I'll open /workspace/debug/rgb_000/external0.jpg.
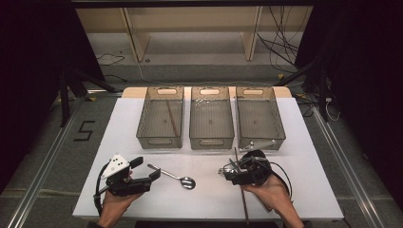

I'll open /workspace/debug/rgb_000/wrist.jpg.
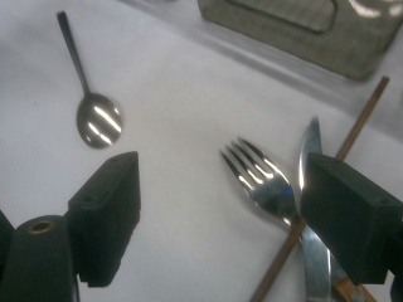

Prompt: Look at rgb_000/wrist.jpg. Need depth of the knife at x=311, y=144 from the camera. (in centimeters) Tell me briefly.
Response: Looks like 17.2 cm.

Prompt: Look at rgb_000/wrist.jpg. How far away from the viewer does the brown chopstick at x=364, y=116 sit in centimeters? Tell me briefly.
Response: Its depth is about 18.2 cm.

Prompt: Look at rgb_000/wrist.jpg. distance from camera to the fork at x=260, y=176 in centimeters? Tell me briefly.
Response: Roughly 17.0 cm from the viewpoint.

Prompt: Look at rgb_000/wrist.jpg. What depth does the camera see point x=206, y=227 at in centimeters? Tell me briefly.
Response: 17.8 cm, roughly.

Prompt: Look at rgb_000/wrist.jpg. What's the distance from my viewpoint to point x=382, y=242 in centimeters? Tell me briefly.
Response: It's about 6.8 cm away.

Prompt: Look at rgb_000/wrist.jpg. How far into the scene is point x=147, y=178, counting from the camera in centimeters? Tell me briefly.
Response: I'd estimate 20.0 cm.

